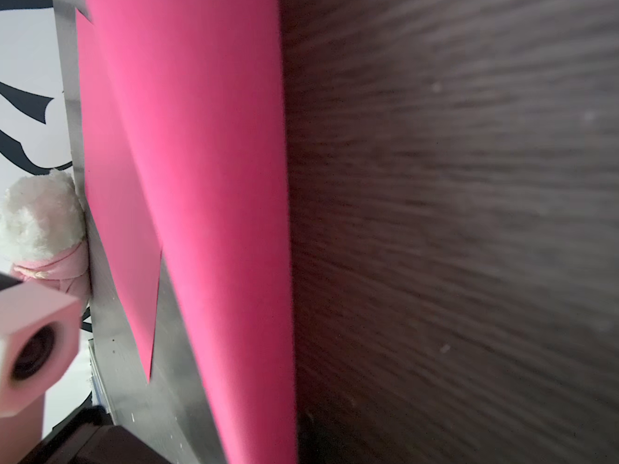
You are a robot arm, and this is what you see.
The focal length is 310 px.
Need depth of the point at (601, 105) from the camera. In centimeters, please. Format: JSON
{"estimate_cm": 4}
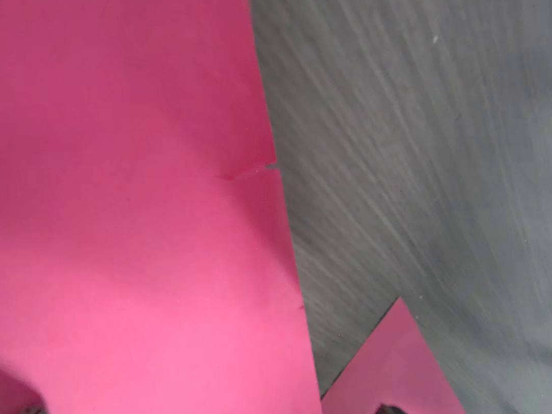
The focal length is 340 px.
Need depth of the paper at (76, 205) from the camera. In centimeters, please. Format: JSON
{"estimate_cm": 7}
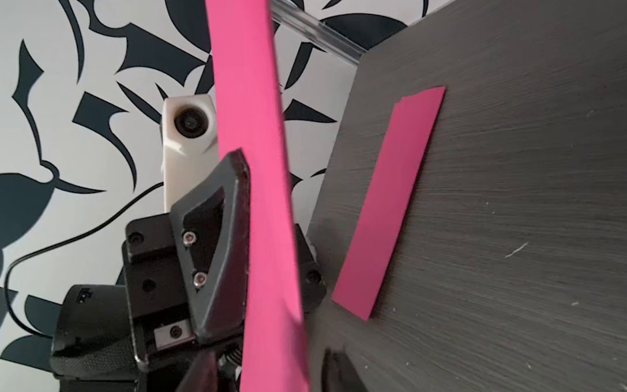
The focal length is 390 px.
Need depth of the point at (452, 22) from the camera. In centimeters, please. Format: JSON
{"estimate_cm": 56}
